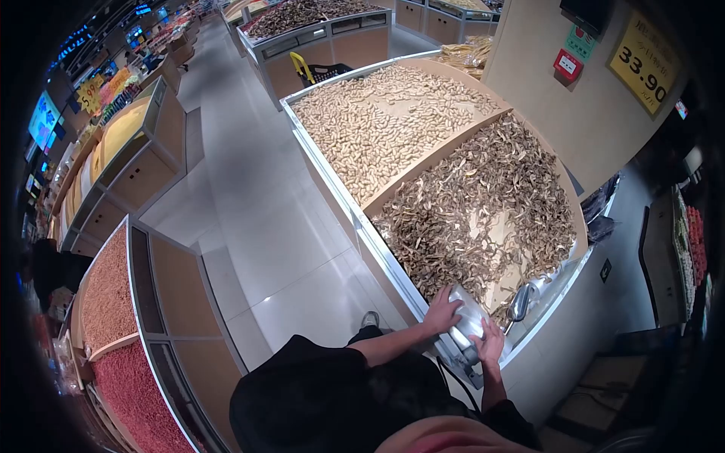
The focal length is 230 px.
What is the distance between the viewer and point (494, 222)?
70.4cm

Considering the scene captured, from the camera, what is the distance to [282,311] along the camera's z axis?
57.51 inches

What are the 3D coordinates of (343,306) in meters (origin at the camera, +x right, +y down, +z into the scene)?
(-0.124, 0.527, 1.465)

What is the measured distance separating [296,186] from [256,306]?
103.9cm

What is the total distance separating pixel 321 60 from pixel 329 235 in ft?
6.14

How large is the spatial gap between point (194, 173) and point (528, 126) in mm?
2956

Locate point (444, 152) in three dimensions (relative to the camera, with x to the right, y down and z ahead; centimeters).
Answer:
(29.2, -26.3, 75.9)

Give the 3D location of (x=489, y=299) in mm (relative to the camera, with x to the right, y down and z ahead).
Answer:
(428, 249, 673)

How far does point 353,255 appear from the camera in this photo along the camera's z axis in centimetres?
159.2

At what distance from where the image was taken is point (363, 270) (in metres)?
1.56

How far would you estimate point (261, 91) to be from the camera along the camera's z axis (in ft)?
8.91

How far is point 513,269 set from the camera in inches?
26.87

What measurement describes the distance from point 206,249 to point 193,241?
7.98 inches

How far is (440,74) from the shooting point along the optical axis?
944mm

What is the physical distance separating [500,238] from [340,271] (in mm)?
1104

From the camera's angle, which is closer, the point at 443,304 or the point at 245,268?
the point at 443,304

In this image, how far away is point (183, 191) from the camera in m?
1.98

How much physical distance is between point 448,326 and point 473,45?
182.0 centimetres

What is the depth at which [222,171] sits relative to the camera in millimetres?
2087
